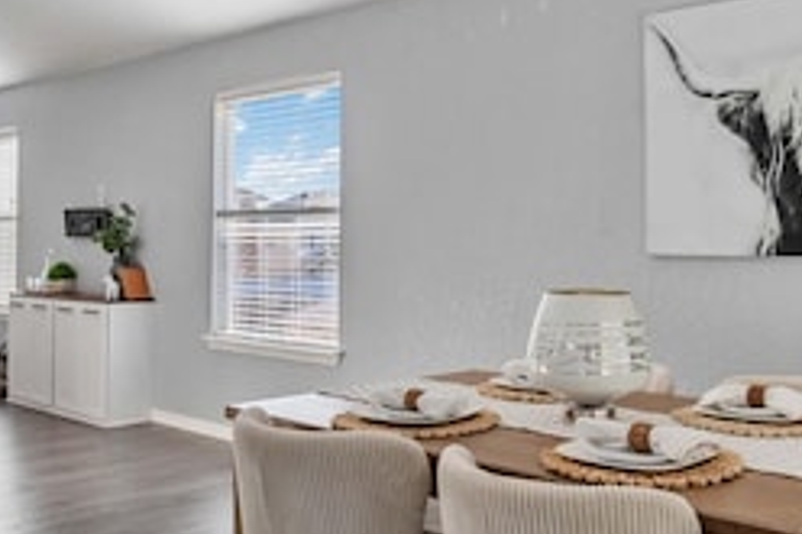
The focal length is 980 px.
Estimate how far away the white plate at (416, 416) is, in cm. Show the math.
Edges: (348, 411), (480, 414)
Physical span ~ 30.7 cm
Span in pixels = sqrt((480 - 348)**2 + (414 - 411)**2) = 132 px
Depth = focal length * physical span / span in pixels = 980 * 30.7 / 132 = 227.9 cm
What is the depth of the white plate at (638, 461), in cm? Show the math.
Edges: (555, 453), (717, 454)
Physical span ~ 30.5 cm
Span in pixels = sqrt((717 - 555)**2 + (454 - 453)**2) = 162 px
Depth = focal length * physical span / span in pixels = 980 * 30.5 / 162 = 184.5 cm
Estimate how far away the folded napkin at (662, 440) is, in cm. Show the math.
Edges: (571, 439), (718, 450)
Physical span ~ 28.9 cm
Span in pixels = sqrt((718 - 571)**2 + (450 - 439)**2) = 147 px
Depth = focal length * physical span / span in pixels = 980 * 28.9 / 147 = 192.7 cm
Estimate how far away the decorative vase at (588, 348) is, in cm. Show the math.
Edges: (527, 347), (649, 347)
Physical span ~ 26.3 cm
Span in pixels = 649 - 527 = 122 px
Depth = focal length * physical span / span in pixels = 980 * 26.3 / 122 = 211.3 cm
